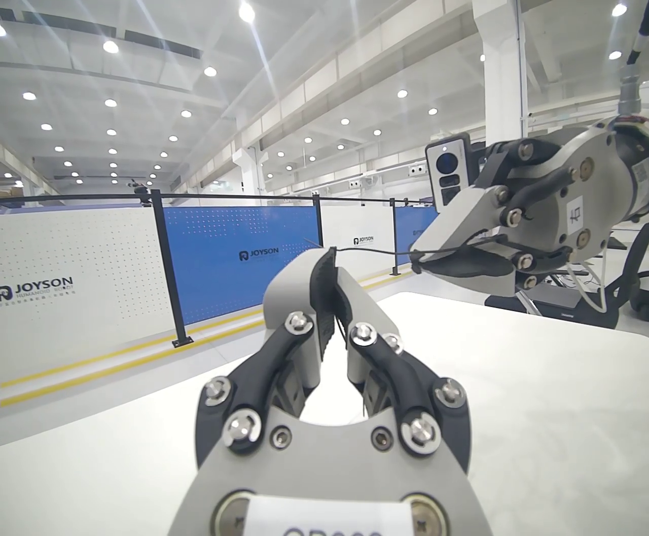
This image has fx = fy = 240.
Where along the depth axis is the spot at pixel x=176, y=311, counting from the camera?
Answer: Depth: 1.81 metres.
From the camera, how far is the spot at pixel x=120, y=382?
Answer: 1.47 metres or so.
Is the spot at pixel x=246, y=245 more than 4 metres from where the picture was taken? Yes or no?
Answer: No.
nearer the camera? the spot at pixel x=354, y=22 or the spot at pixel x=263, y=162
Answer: Pretty sure it's the spot at pixel x=354, y=22.
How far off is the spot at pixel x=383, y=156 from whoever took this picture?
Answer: Looks like 5.74 metres.
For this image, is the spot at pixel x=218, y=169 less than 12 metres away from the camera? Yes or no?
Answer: Yes.
